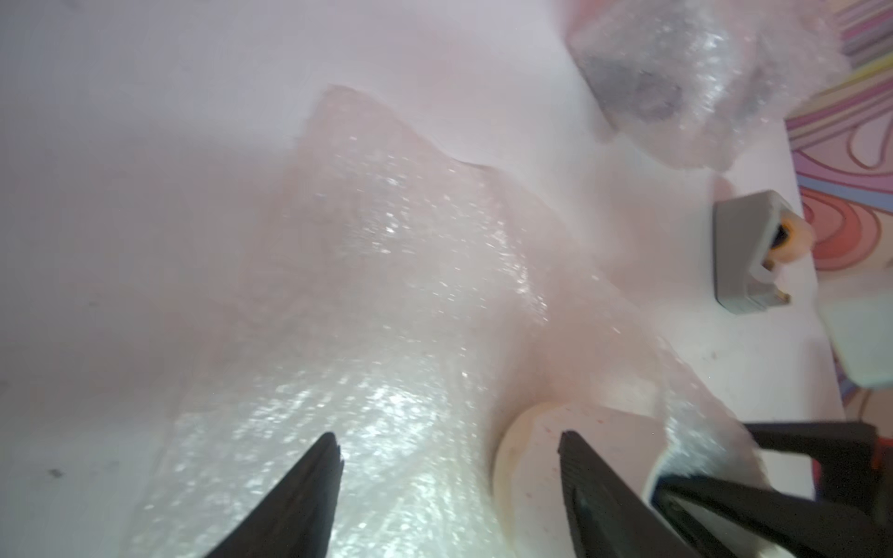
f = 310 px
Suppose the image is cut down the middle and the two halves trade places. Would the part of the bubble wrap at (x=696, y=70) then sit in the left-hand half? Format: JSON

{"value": "yes"}

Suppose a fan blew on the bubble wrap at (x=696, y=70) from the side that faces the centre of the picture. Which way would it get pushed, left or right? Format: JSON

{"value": "right"}

